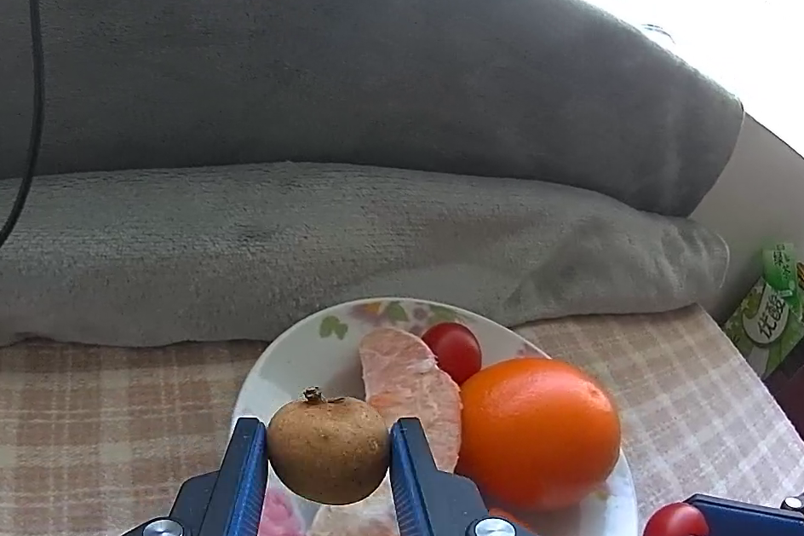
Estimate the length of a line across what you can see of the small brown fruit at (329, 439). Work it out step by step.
Real span ≈ 2.4 cm
Edges: (313, 500), (340, 398)
Apparent span = √((340 − 313)² + (500 − 398)²) = 106 px
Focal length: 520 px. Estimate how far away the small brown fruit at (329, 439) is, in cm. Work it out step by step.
Distance = focal length × real span / apparent span = 520 × 2.4 / 106 = 11.8 cm
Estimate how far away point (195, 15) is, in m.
0.18
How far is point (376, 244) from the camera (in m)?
0.25
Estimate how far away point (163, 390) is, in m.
0.22
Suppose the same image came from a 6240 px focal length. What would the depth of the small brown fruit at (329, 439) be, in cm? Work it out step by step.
Distance = focal length × real span / apparent span = 6240 × 2.4 / 106 = 141.3 cm
